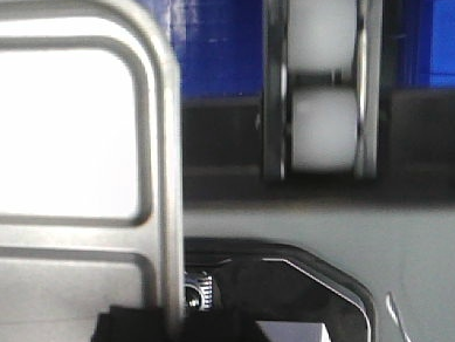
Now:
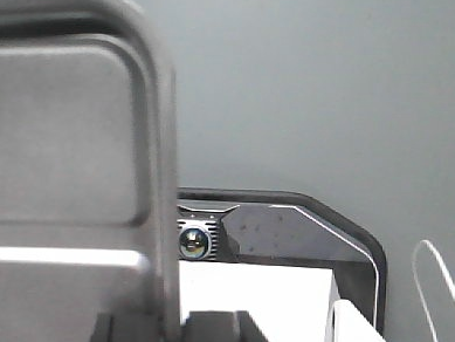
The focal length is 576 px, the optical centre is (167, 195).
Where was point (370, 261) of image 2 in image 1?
[360, 312]
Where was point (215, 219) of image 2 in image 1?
[208, 275]
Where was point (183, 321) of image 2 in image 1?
on the gripper
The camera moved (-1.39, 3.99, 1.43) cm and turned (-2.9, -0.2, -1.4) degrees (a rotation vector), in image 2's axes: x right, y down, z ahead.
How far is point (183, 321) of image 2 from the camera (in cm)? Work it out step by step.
Same point in image 1: it moves with the camera, so can't triangulate
Estimated depth ≈ 11.9 cm
